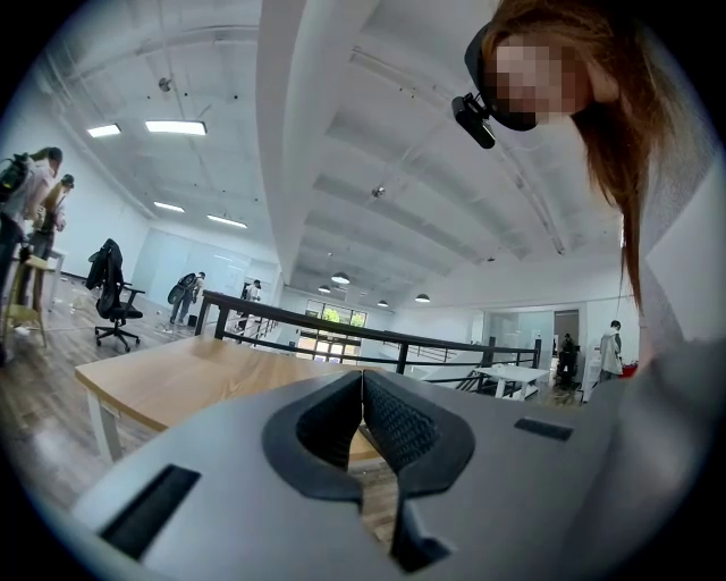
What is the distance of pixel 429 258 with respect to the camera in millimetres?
5902

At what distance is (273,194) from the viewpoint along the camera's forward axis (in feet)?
5.362

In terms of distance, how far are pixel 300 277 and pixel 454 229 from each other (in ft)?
19.739

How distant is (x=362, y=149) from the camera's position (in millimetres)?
2286

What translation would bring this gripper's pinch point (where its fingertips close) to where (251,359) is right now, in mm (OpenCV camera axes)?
(-581, 311, 650)

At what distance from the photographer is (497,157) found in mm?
1656

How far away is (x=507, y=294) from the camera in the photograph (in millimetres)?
4500

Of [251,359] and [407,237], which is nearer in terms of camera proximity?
[251,359]

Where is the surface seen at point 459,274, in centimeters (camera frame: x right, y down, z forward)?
(365.6, -54.6, 592.6)

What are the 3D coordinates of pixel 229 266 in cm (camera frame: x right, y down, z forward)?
(-436.5, -74.1, 481.3)

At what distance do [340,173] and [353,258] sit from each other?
3.752 metres

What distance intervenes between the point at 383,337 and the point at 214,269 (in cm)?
596.9

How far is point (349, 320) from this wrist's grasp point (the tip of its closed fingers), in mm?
7472

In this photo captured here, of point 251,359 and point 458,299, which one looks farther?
point 458,299

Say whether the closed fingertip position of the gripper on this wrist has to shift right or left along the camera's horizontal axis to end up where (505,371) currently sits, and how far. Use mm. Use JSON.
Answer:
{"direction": "right", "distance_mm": 1483}

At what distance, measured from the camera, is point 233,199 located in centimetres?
415.6

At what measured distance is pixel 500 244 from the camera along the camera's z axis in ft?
12.338

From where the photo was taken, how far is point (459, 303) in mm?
5670

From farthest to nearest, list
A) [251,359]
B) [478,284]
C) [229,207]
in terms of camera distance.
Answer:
[478,284], [229,207], [251,359]

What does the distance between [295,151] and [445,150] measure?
2.230 metres

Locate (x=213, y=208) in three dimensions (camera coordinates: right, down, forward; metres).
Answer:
(-4.856, -2.633, 4.269)

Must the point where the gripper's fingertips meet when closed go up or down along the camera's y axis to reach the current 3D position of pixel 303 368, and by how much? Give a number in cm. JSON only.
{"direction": "down", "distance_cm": 38.5}

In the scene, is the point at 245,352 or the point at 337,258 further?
the point at 337,258

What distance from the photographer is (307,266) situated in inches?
278.46

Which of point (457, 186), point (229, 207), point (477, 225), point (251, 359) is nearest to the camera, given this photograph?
point (251, 359)

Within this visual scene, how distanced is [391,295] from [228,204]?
722.7 centimetres

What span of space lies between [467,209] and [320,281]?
239.32 inches
